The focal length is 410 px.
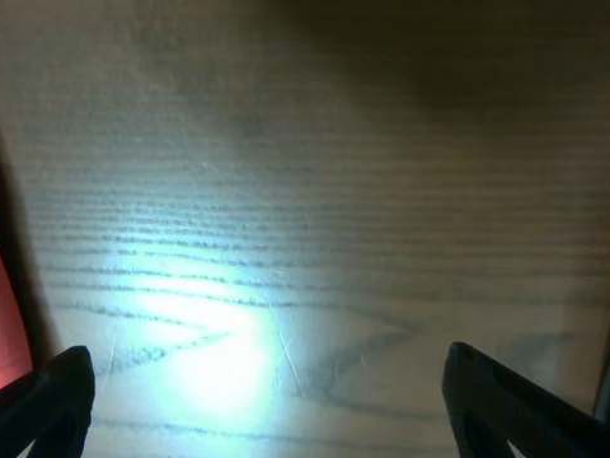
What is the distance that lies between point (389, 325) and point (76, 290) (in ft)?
0.481

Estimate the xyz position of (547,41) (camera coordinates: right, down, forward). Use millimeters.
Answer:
(92, -72, 166)

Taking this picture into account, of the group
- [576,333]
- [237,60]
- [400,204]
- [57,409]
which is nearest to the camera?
[57,409]

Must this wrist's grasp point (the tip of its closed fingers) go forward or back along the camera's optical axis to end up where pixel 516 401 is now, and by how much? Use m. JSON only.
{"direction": "back", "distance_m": 0.022}

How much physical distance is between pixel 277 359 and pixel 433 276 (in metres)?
0.083

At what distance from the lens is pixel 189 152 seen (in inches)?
6.53

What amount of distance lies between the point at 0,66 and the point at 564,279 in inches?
10.12

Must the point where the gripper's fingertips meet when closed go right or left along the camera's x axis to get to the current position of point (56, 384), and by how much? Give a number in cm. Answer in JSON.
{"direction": "left", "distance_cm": 3.9}

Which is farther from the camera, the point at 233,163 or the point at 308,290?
the point at 308,290

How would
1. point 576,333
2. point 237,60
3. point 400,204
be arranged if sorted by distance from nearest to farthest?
point 237,60
point 400,204
point 576,333

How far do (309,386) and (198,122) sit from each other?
0.136 m

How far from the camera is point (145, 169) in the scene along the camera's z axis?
0.545 feet

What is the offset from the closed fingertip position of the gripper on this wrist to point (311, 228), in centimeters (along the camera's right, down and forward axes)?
(1.2, -3.5, 8.7)

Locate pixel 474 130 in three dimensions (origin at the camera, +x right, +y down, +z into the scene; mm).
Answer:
(69, -40, 174)

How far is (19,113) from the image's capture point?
6.07 inches

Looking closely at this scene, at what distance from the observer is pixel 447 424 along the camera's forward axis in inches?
8.70

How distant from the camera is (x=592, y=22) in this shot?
0.165 m

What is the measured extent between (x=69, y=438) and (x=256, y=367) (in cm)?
12.5

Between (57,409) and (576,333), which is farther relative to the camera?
(576,333)

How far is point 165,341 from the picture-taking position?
192 millimetres

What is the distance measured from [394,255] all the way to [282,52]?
0.320 feet

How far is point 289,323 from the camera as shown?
19.5 centimetres

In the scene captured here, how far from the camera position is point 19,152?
15.9 cm

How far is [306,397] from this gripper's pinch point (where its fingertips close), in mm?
125

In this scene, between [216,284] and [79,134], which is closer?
[79,134]

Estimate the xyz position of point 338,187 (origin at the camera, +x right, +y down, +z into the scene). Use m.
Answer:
(0.014, -0.017, 0.176)

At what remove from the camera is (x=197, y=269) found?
18.2 cm
